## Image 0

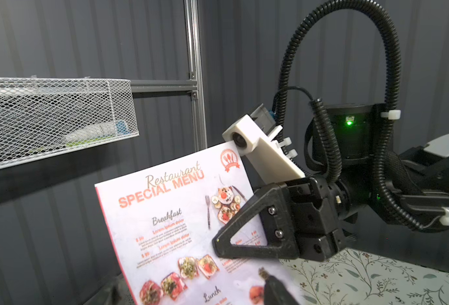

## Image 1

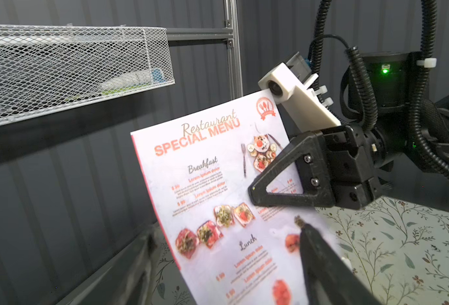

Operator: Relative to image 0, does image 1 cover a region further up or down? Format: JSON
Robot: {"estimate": "down"}
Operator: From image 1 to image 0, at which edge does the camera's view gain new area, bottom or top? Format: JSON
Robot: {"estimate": "top"}
